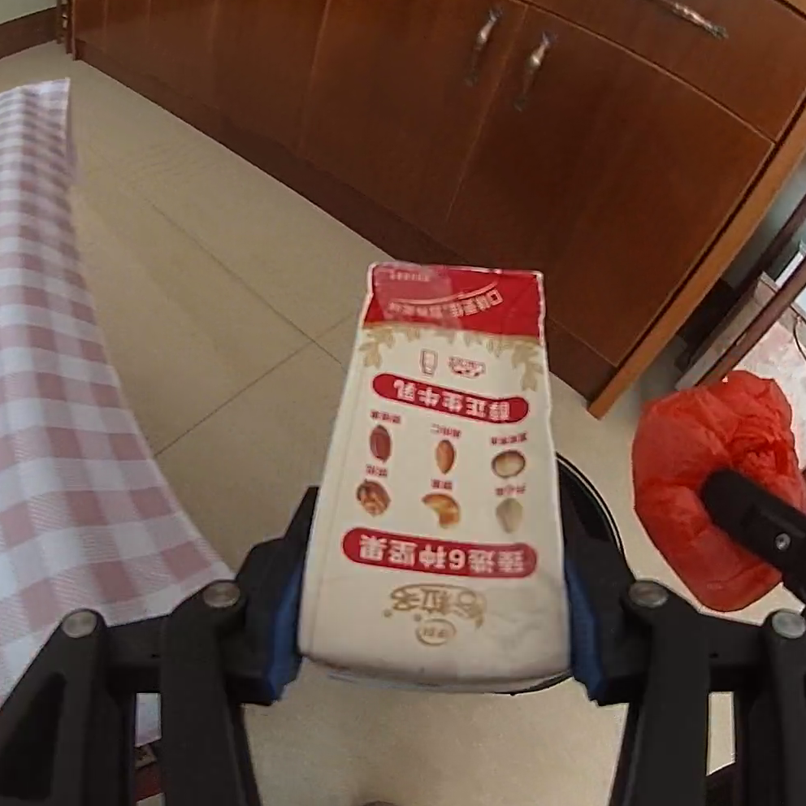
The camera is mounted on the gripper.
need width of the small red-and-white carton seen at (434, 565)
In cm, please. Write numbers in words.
Five centimetres.

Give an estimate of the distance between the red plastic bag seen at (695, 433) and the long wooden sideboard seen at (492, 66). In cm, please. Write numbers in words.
Sixty-eight centimetres.

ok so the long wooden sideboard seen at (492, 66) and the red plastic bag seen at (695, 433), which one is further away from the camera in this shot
The long wooden sideboard.

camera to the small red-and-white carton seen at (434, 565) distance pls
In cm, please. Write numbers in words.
Eight centimetres.

